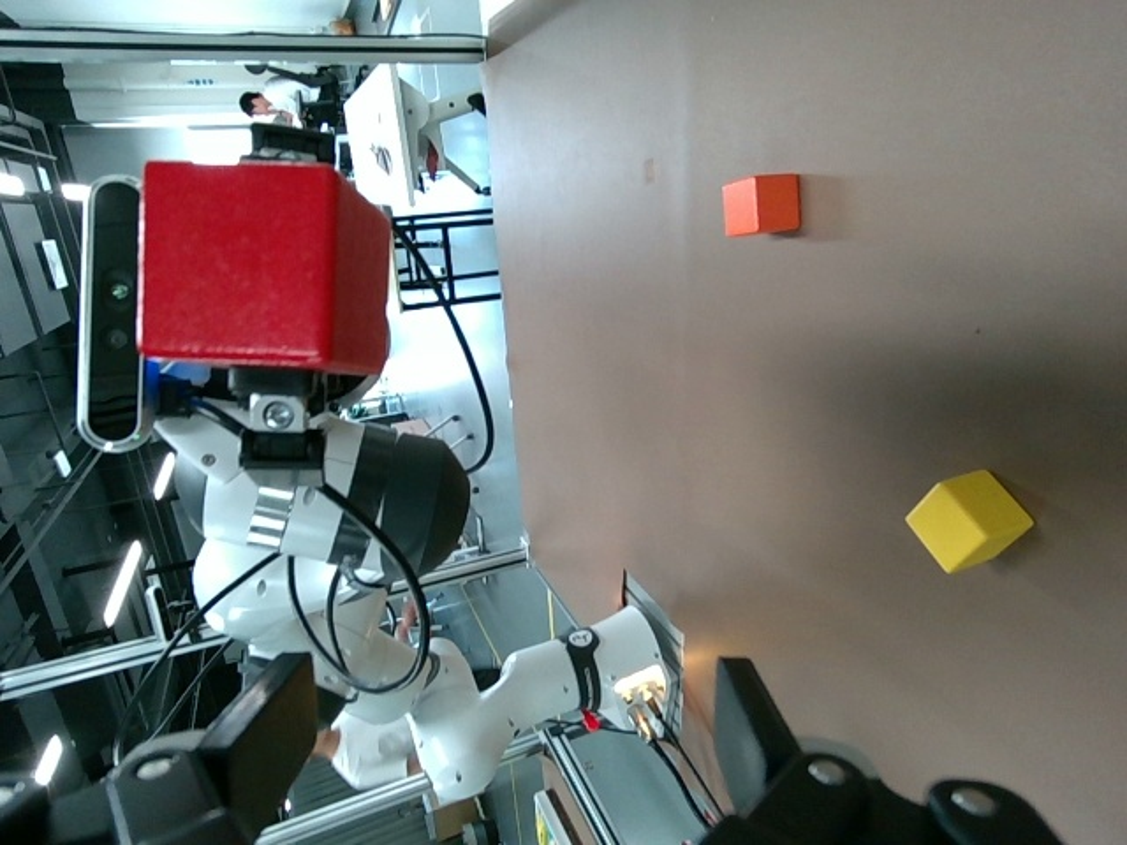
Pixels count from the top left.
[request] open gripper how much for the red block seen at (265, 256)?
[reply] 0.065 metres
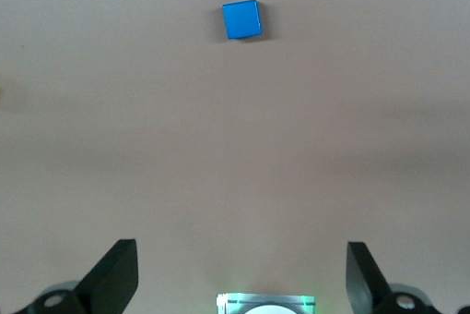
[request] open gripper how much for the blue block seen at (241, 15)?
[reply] 0.049 metres
